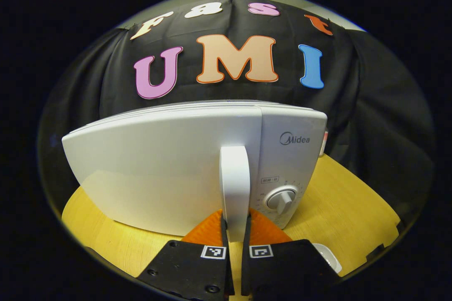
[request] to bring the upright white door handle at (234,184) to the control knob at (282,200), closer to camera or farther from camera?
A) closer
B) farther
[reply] B) farther
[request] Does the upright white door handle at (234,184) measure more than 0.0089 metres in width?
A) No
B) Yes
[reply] B) Yes
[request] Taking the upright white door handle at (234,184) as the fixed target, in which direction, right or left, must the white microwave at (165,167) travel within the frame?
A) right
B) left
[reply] A) right
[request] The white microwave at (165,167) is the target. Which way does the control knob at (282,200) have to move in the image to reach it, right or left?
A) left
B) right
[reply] A) left
